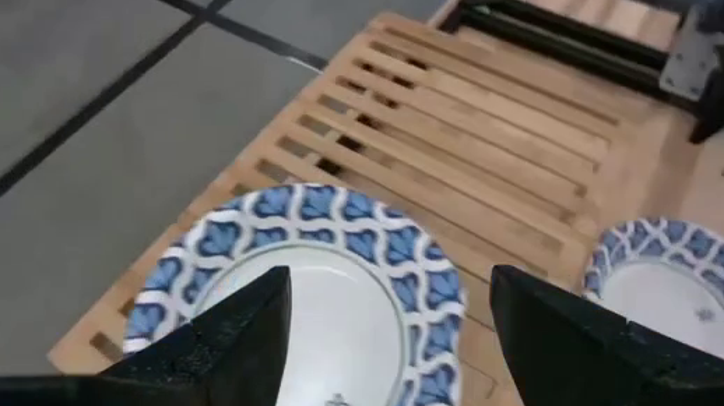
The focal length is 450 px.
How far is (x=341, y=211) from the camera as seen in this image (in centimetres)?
29.0

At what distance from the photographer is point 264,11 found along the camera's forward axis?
2025mm

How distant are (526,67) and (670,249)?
0.254 metres

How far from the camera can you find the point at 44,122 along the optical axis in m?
1.675

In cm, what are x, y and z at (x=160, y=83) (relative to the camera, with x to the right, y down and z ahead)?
(-80.7, -48.0, 178.4)

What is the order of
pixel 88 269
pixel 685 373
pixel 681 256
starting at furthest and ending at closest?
pixel 88 269
pixel 681 256
pixel 685 373

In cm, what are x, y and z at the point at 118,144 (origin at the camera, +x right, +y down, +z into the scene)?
(-88.6, -21.3, 161.4)

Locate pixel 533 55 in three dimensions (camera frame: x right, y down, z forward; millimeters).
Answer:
(247, -214, 661)

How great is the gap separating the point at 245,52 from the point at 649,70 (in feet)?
5.235

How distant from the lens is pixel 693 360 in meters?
0.063

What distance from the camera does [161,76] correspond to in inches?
71.01

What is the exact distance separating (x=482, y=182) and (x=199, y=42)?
1883 mm

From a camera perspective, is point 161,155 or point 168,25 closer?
point 161,155

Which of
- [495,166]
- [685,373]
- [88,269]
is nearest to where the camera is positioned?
[685,373]

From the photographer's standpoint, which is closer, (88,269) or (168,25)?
(88,269)

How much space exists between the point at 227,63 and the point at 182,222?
168.5cm

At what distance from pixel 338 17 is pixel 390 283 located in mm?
1939

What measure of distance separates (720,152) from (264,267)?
588 millimetres

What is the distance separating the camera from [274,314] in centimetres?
8.7

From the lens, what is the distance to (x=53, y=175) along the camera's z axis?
60.86 inches

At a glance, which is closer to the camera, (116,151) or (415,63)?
(415,63)

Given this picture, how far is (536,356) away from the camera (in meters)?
0.085

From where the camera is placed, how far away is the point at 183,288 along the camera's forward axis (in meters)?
0.259
